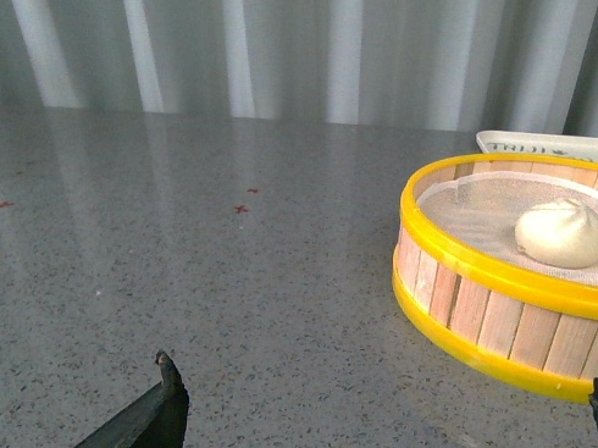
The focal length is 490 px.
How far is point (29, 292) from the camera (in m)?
0.317
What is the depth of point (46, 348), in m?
0.271
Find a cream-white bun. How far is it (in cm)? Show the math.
Location: (560, 233)
Opposite edges: (561, 199), (561, 266)
Size in pixels = 266 - 199 = 67 px
Actual size: about 4.4 cm
Distance = focal length * actual size / size in pixels = 490 * 4.4 / 67 = 32.2 cm
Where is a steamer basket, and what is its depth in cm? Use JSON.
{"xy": [542, 333], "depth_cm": 24.2}
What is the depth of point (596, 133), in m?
0.726
